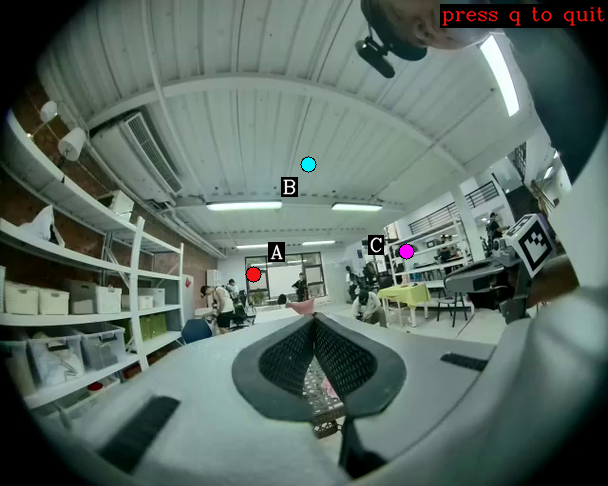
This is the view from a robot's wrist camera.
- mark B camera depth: 2.00 metres.
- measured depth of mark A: 5.33 metres.
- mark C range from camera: 3.33 metres.
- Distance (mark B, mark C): 3.18 metres.
